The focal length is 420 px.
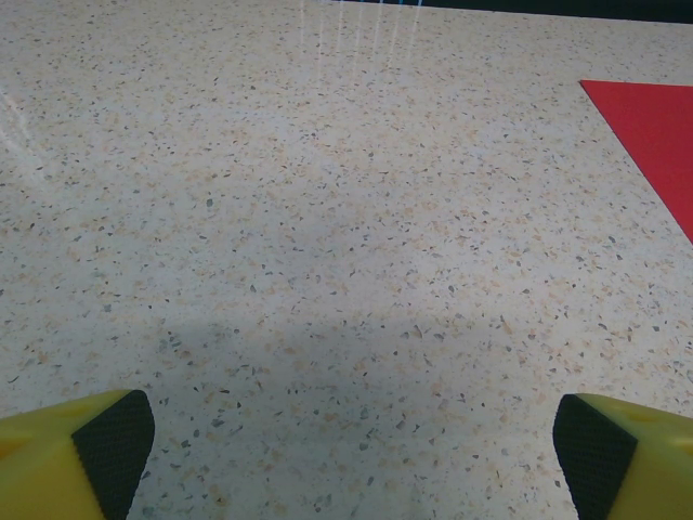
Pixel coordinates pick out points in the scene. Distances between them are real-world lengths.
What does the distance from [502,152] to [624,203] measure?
74mm

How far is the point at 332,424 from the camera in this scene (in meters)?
0.156

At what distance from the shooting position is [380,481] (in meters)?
0.145

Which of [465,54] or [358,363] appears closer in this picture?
[358,363]

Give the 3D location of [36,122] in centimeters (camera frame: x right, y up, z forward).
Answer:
(-18.1, 8.0, 24.4)

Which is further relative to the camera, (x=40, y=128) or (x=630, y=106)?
(x=630, y=106)

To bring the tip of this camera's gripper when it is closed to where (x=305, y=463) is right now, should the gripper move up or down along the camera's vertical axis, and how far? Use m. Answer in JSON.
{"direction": "down", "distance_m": 0.037}

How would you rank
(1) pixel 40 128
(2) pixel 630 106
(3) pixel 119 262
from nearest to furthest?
(3) pixel 119 262 → (1) pixel 40 128 → (2) pixel 630 106

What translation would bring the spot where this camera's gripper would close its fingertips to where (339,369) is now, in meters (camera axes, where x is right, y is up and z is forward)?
(-0.004, -0.010, 0.075)

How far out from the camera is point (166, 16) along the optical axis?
33.2cm

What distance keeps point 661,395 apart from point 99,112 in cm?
32.6

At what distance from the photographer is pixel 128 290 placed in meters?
0.182

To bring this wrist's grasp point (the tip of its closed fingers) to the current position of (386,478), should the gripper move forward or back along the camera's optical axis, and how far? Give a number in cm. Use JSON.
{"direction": "forward", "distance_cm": 5.3}

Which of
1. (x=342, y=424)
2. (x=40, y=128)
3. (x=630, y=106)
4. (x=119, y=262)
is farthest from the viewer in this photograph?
(x=630, y=106)

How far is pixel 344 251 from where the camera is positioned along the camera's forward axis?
204mm

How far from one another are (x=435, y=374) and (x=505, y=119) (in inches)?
7.56

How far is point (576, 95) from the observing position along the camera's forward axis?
30.8cm

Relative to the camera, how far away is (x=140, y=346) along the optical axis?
0.550ft

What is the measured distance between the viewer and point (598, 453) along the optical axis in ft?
0.254

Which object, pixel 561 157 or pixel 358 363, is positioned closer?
pixel 358 363

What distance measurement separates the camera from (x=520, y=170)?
251 millimetres

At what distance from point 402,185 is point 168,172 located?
12.8 cm

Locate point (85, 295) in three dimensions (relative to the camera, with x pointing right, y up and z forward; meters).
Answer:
(-0.112, -0.015, 0.179)

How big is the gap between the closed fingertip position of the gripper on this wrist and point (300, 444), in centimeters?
6.8

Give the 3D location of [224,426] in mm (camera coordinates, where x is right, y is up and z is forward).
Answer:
(-44, -60, 152)

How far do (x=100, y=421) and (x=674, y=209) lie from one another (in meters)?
0.293

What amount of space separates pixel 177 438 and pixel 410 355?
0.093 metres
